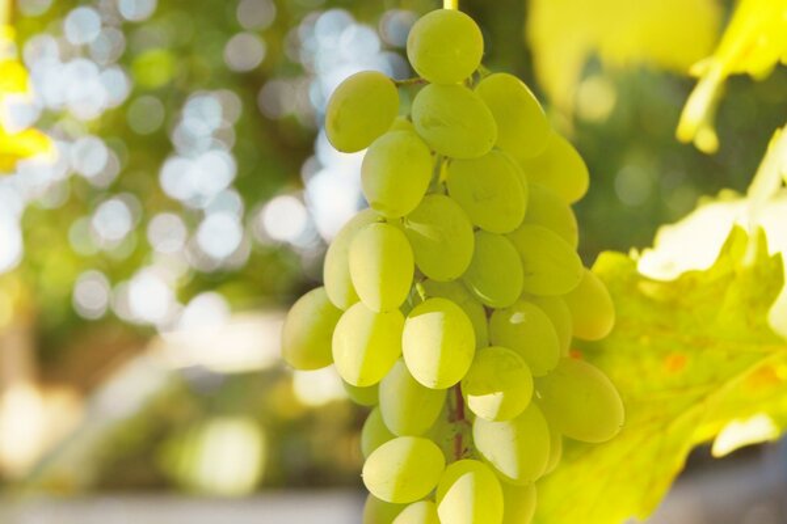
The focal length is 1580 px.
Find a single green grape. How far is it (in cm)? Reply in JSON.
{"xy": [341, 261], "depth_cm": 39.8}
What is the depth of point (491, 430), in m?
0.384
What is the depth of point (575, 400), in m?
0.391
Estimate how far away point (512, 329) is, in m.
0.392
